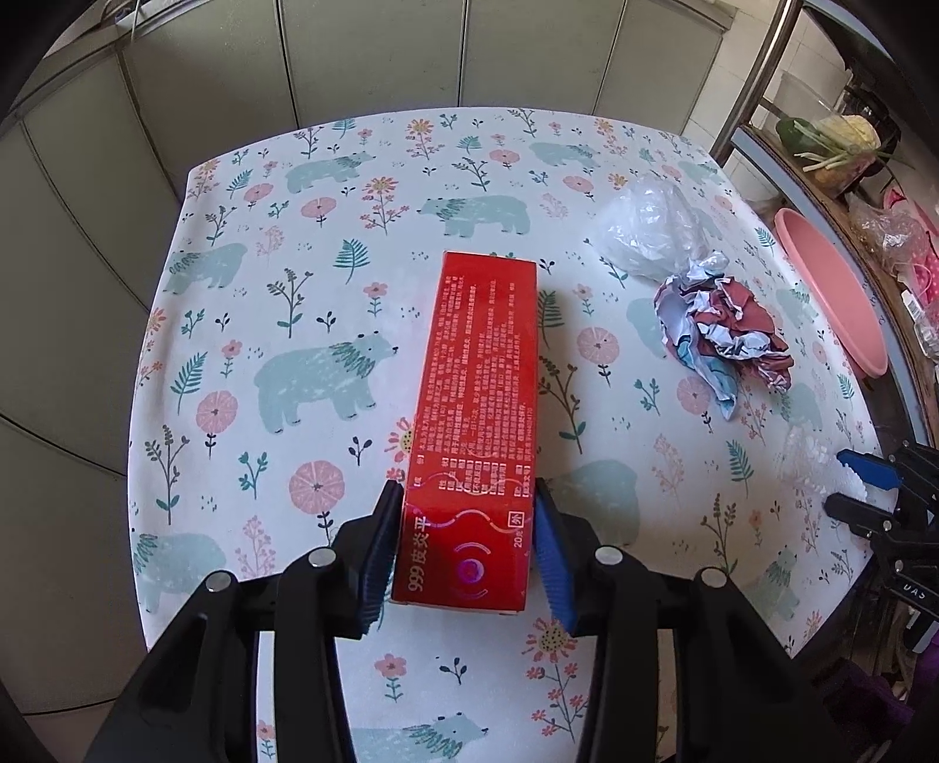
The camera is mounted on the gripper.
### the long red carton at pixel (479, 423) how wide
0.040 metres

